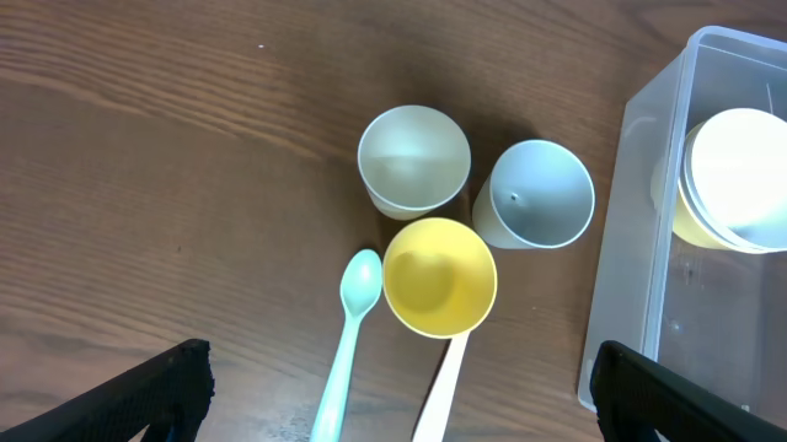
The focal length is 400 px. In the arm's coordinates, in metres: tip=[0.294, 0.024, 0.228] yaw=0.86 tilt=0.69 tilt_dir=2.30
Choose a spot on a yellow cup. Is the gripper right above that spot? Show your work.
Yellow cup: at (439, 276)
Where the gripper would land: (361, 328)
Gap right in the picture ≈ 0.064 m
Gap up in the picture ≈ 0.043 m
Picture right, in the arm's axes = (cos(yaw), sin(yaw)) = (cos(0.86), sin(0.86)) = (0.652, 0.758)
Picture up, in the arm's axes = (-sin(yaw), cos(yaw)) = (-0.758, 0.652)
Move = gap right * picture right + gap up * picture up = 0.064 * (0.652, 0.758) + 0.043 * (-0.758, 0.652) = (0.009, 0.077) m
New position = tip + move = (0.294, 0.024) + (0.009, 0.077) = (0.303, 0.101) m
Distance to move = sqrt(0.009^2 + 0.077^2) = 0.078 m
Lined up (within 0.02 m)? 0.078 >= 0.02, so no
